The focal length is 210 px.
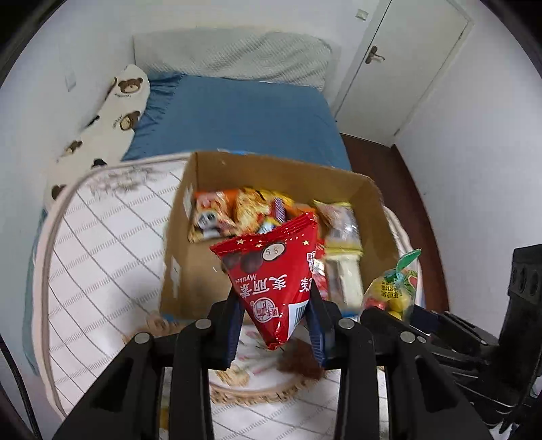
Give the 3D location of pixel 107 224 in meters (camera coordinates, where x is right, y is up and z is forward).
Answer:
(-0.293, 0.015, 0.283)

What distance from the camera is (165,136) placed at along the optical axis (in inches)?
34.80

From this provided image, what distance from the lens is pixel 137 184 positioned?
328 millimetres

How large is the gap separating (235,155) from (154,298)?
253mm

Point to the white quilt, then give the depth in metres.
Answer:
(112,244), 0.274 metres

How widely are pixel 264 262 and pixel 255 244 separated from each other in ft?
0.045

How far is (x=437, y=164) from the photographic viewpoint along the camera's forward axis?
153.3 cm

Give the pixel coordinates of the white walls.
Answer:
[457, 142]

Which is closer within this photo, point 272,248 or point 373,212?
point 272,248

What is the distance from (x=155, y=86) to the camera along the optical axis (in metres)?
1.008

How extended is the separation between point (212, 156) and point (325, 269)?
0.270 m

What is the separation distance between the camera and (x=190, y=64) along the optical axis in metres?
1.068

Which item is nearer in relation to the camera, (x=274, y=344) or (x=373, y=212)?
(x=274, y=344)

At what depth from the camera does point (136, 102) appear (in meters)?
0.854

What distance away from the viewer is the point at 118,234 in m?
0.283

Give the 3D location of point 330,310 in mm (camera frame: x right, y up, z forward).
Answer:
(26, -35, 89)

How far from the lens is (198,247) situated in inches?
13.06

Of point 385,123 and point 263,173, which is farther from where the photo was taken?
point 385,123

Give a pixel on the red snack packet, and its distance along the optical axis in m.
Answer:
(271, 281), 0.099 m

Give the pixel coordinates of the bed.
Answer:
(244, 115)
